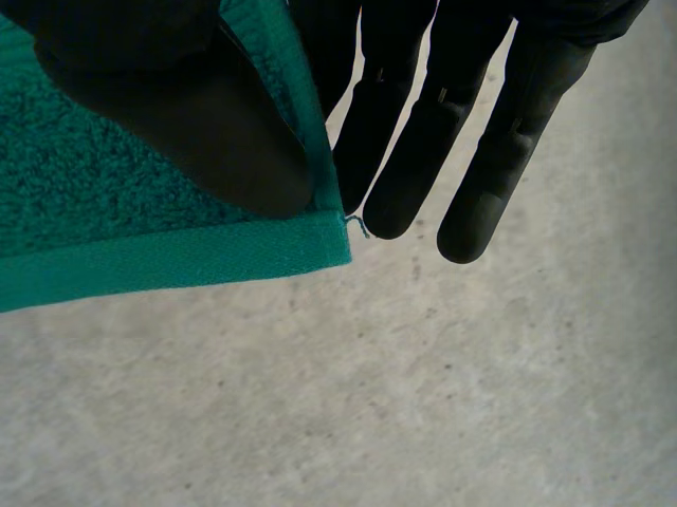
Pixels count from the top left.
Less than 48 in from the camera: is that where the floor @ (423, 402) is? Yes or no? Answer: Yes.
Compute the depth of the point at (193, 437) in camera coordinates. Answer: 21.1 in.
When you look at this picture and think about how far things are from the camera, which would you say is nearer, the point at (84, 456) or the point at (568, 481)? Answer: The point at (84, 456).
